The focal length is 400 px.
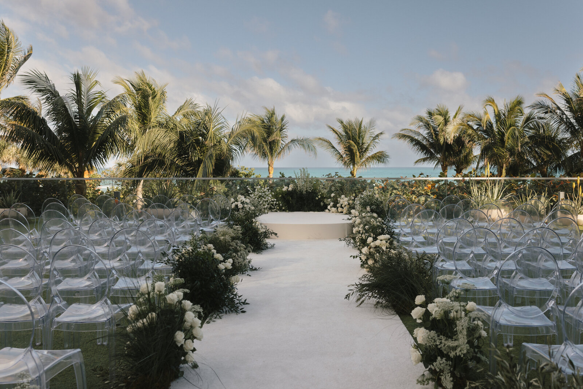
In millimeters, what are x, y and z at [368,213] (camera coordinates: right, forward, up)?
(1285, 6688, -310)

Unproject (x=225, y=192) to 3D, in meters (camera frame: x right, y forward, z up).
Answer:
(-1.46, 8.79, 0.04)

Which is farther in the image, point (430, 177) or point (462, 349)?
point (430, 177)

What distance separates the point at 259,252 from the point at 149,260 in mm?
3242

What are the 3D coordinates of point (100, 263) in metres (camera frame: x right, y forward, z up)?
(-1.81, 3.79, -0.65)

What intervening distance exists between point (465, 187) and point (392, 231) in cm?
386

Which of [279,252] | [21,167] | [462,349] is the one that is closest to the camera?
[462,349]

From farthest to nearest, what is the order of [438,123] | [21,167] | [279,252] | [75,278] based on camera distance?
[21,167] → [438,123] → [279,252] → [75,278]

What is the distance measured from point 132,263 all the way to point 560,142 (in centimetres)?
1690

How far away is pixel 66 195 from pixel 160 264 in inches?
248

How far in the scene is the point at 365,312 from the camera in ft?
12.7

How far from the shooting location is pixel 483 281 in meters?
3.27

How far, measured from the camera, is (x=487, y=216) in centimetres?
524

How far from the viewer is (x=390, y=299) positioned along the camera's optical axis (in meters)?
3.91

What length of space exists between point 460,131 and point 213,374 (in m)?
18.2

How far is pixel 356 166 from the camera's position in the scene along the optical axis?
71.5ft

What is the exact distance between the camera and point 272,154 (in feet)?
65.3

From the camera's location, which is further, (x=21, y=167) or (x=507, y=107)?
(x=21, y=167)

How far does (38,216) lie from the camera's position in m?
8.30

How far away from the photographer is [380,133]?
21.5 m

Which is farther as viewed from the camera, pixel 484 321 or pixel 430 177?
pixel 430 177

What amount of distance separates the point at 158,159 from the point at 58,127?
8.58 ft

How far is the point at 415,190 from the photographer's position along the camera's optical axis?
887cm
